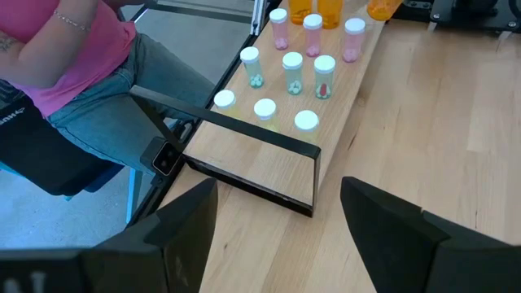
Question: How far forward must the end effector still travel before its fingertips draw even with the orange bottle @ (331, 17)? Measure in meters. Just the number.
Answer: 0.390

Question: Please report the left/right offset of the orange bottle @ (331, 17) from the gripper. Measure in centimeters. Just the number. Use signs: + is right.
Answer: 10.8

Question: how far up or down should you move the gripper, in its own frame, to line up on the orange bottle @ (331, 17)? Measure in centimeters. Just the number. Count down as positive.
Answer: -10.2

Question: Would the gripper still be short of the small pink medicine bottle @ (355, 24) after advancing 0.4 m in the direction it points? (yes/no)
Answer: no

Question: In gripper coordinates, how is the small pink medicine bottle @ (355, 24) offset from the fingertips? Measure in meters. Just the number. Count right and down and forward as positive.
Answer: [0.121, -0.085, 0.304]

